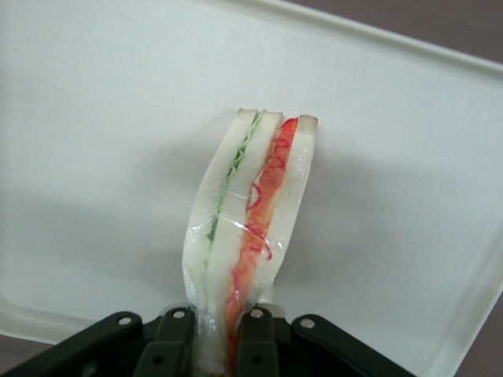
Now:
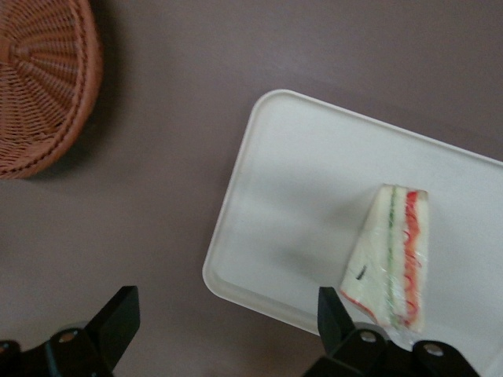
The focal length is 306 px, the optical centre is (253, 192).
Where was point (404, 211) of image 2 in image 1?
[264, 150]
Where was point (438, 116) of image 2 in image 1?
out of view
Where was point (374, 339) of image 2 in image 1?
on the gripper
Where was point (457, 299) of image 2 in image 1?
[379, 286]
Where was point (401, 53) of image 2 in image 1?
out of view
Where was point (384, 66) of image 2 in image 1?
out of view
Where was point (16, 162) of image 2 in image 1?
out of view
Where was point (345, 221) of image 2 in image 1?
[190, 183]
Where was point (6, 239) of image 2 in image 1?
out of view
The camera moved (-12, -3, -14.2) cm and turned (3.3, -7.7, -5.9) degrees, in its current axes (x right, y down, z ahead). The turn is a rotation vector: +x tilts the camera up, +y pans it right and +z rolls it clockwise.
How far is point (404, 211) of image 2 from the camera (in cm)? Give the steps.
In image 1: (264, 150)
Lens distortion: small
Corrected for the turn = (264, 150) rotated by (-3.3, 7.7, 5.9) degrees = (309, 171)
Parallax in x = 309 − 404 = -95 px
Pixels from centre = 309 − 253 = 56 px
Depth = (focal length × move right − pixels from centre × move ahead) / parallax = (306 × (-12) − 56 × (-14.2)) / (-95) = (-3672 − (-795.2)) / (-95) = -2876.8 / (-95) = 30.3 cm
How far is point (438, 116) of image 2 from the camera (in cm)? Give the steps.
In image 1: out of view, so can't triangulate
Estimated depth ≈ 31.1 cm
